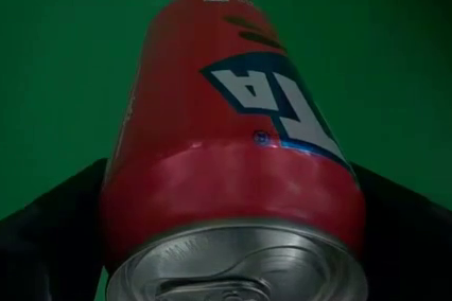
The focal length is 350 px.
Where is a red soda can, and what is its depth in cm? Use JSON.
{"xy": [236, 123], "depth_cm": 7.3}
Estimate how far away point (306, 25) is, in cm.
25.0
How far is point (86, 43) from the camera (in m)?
0.258
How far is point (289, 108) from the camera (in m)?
0.081
